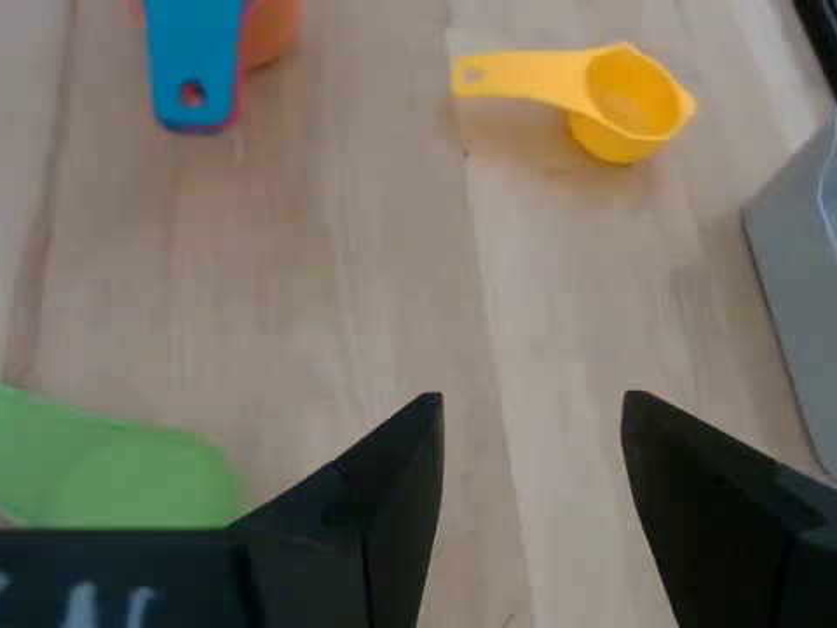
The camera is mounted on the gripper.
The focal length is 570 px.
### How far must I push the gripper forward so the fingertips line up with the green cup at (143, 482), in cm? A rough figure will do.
About 6 cm

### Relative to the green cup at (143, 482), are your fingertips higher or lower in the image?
Higher

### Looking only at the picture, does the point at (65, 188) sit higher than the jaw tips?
Yes

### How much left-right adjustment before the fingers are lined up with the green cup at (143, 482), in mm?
Left: 120 mm

